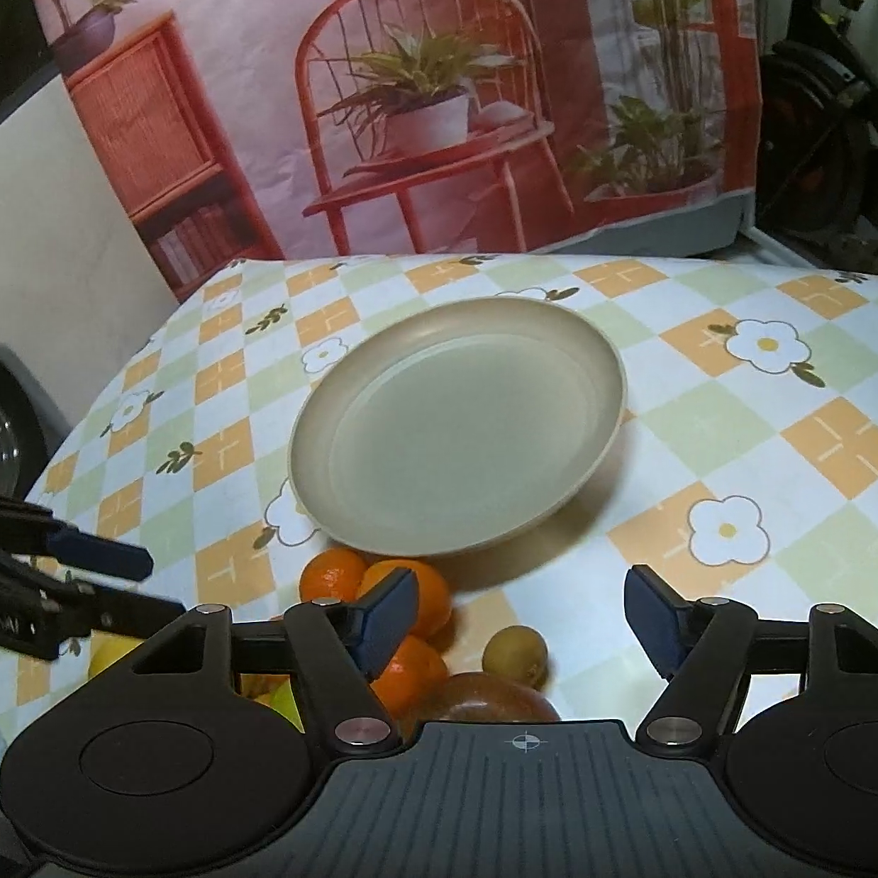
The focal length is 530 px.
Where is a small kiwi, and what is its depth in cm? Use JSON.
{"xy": [516, 655], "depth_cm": 19.9}
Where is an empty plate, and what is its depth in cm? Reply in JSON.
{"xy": [374, 517], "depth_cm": 27.8}
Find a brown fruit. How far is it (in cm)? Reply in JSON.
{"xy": [495, 698], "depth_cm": 15.8}
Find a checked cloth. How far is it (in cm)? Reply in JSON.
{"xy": [828, 410], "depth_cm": 26.8}
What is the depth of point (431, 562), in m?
0.259
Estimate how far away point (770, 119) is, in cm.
96.8
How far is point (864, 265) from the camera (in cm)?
104.1
